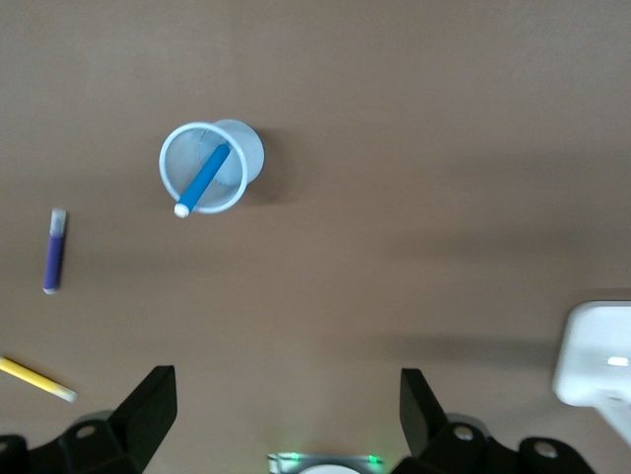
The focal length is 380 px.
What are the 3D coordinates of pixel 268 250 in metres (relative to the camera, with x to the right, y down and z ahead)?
(-0.067, 0.016, 0.519)

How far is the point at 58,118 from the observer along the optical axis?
1.543ft

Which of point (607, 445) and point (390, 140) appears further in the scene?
point (607, 445)

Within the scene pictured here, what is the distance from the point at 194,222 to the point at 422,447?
0.450 meters

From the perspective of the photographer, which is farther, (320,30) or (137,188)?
(137,188)

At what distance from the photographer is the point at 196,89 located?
1.470ft

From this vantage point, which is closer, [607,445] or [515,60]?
[515,60]

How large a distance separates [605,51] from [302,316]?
478 millimetres

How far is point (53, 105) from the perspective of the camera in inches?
18.31

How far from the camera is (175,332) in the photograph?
22.85 inches

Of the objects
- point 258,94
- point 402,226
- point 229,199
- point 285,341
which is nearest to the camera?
point 229,199

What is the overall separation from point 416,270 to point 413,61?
25.7cm

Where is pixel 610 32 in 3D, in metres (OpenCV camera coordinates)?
(0.307, -0.216, 0.397)

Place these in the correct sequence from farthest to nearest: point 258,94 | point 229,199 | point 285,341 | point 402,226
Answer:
1. point 285,341
2. point 402,226
3. point 258,94
4. point 229,199

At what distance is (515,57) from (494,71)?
0.079 feet

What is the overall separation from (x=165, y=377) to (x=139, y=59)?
424 mm

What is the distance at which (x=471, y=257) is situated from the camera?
50.2cm

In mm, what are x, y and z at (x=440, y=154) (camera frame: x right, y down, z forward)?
(146, -100, 456)

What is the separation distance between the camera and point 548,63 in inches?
16.21

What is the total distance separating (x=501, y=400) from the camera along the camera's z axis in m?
0.584

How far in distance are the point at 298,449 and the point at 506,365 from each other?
1.217ft

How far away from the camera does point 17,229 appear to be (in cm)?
53.2

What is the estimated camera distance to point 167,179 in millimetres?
389
